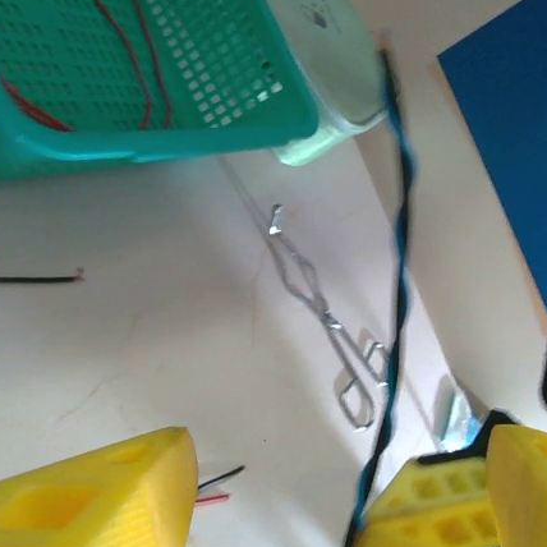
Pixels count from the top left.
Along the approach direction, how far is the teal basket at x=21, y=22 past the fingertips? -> The gripper's remaining advance to be level with the teal basket at x=21, y=22 is 0.317 m.
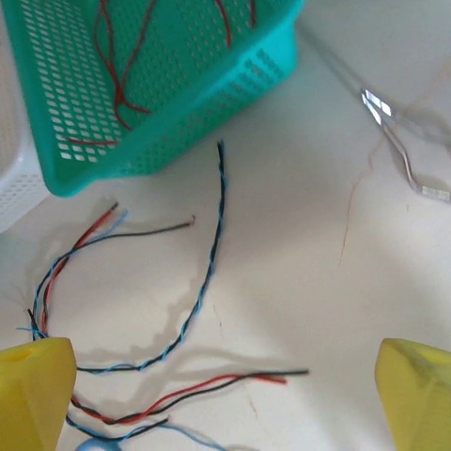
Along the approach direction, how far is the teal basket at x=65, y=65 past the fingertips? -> The gripper's remaining advance to be level with the teal basket at x=65, y=65 is 0.370 m.
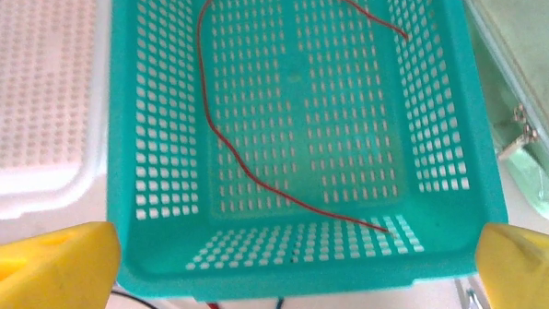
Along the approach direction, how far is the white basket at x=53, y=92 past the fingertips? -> The gripper's remaining advance to be level with the white basket at x=53, y=92 is 0.287 m.
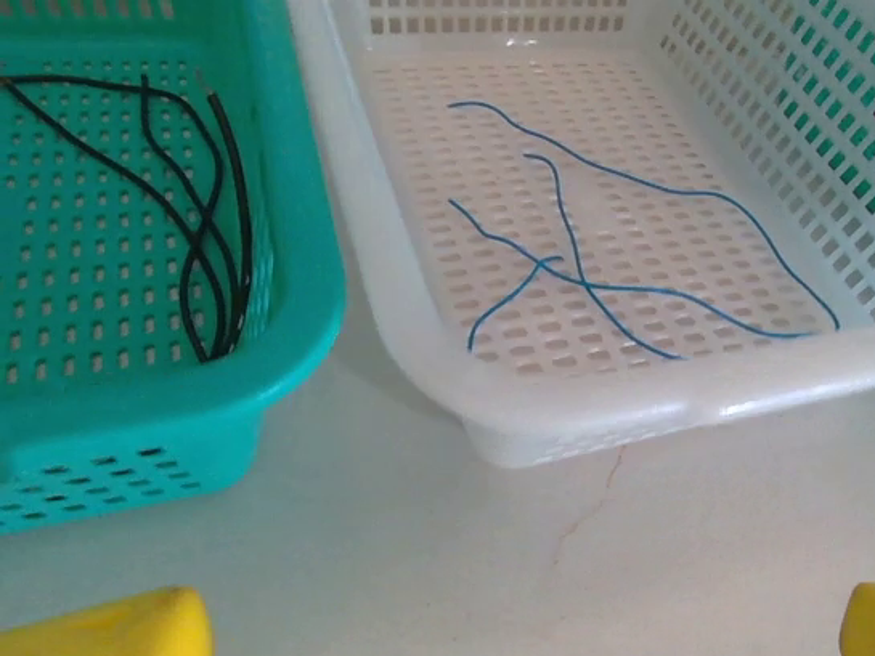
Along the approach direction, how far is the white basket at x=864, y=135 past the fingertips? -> The gripper's remaining advance to be level with the white basket at x=864, y=135 is 0.243 m.
